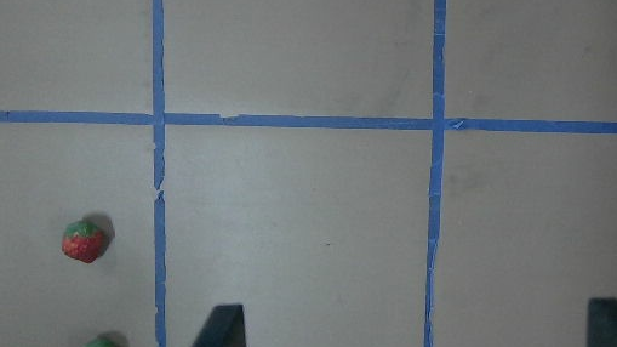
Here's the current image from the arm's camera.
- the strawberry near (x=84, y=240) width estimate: 0.034 m.
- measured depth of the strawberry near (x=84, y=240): 0.477 m.
